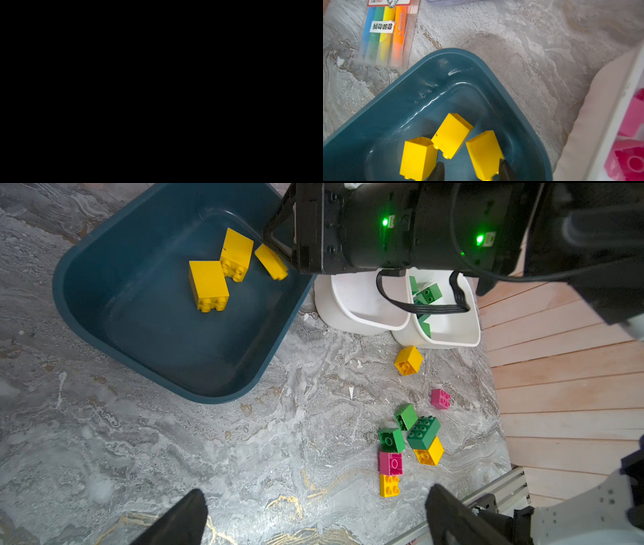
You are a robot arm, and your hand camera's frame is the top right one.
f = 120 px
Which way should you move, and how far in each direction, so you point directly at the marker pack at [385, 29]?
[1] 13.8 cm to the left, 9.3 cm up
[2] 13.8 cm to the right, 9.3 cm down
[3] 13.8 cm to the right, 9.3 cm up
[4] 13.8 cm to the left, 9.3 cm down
[1]

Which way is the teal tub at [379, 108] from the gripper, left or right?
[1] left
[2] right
[1]

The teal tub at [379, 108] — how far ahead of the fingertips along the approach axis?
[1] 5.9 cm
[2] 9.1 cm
[1]

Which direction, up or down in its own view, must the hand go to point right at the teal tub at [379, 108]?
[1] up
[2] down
[1]

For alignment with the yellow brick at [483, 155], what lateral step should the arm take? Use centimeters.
1.6 cm to the right

